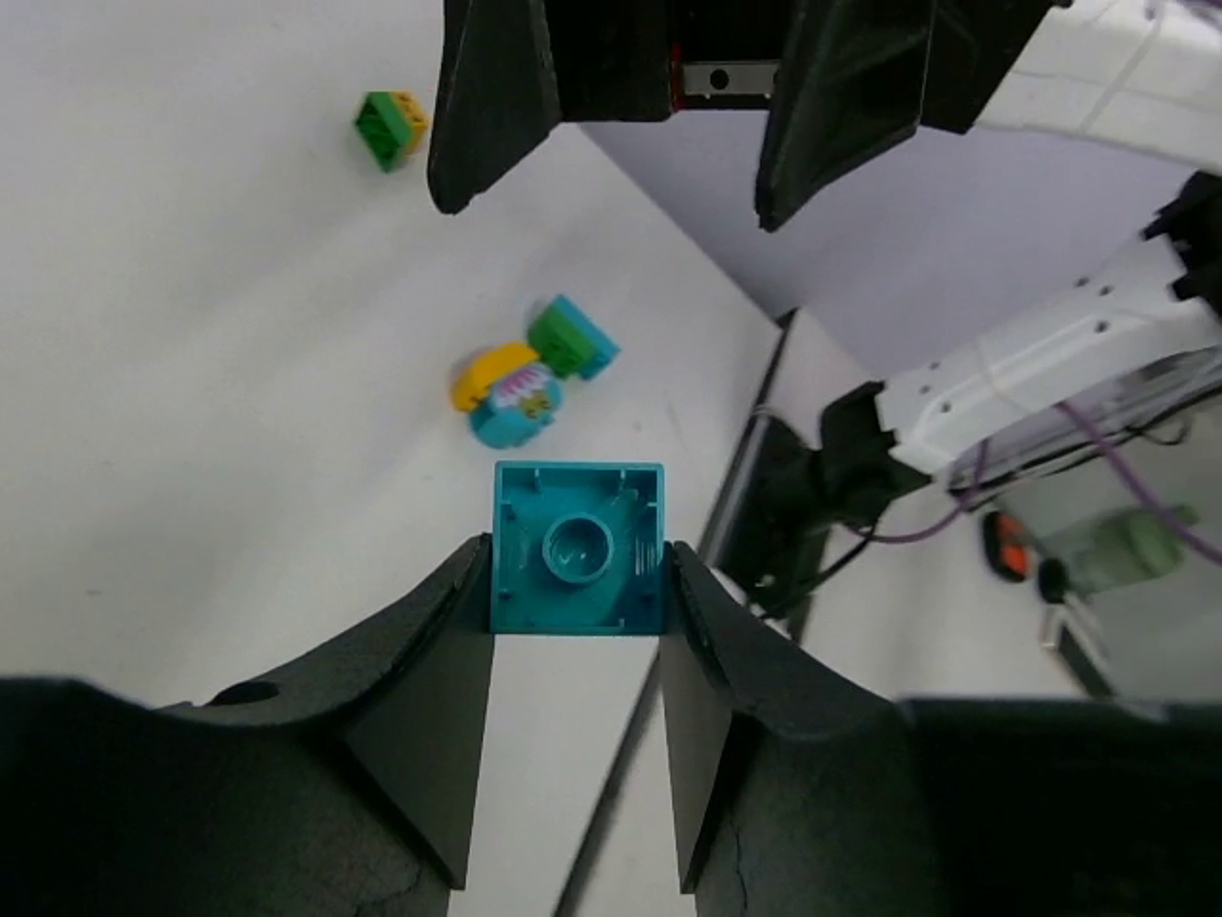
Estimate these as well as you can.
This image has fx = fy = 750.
Width-wise, the green-and-yellow brick at column 392, row 123 comes in at 4.8 cm.
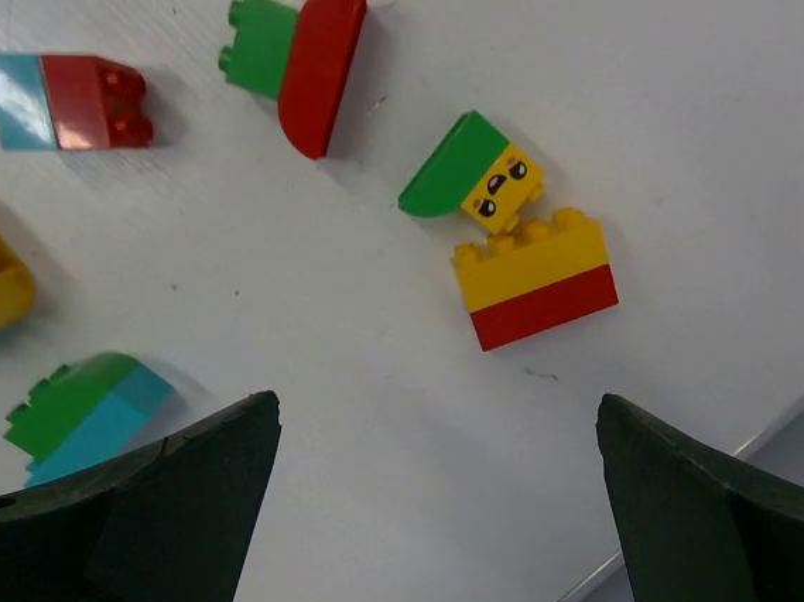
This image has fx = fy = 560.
Width-wise, the yellow brick at column 544, row 253 comes in at 2.8 cm.
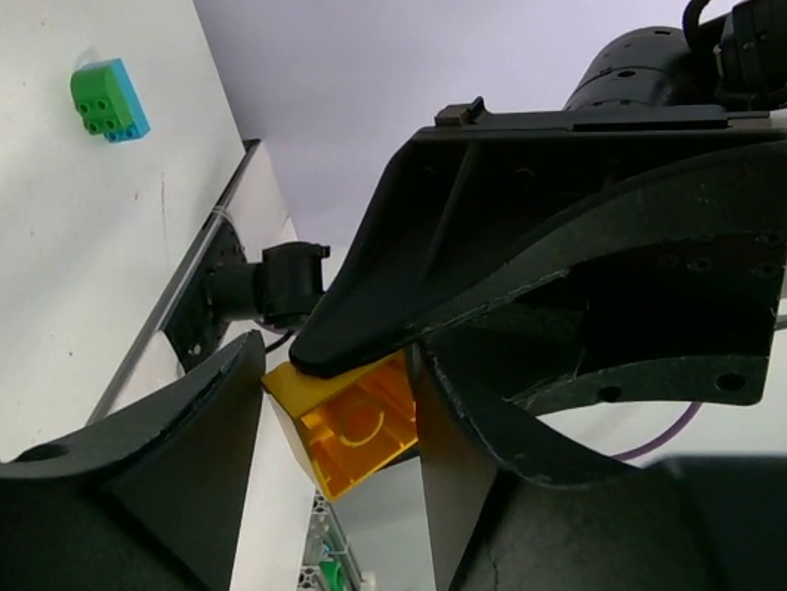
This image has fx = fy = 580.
Width-wise, the green-and-teal lego at column 110, row 108 comes in at 4.7 cm.
